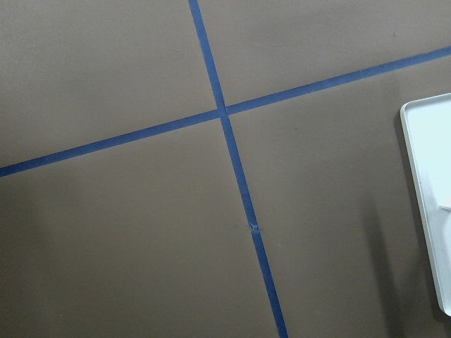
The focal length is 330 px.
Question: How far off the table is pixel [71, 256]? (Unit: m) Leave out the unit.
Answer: 0.000

